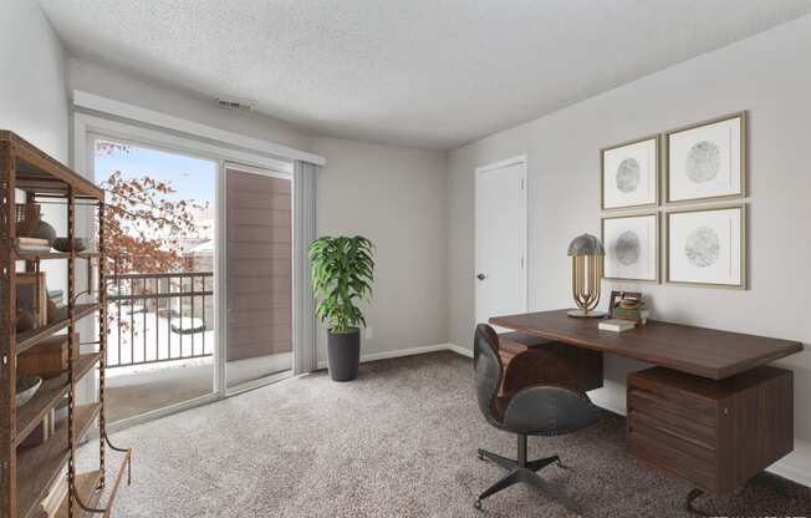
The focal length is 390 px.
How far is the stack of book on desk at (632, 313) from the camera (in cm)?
256.6
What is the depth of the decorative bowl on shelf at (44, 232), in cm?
148.0
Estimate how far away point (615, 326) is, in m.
2.396
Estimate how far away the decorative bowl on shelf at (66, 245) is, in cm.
160.2
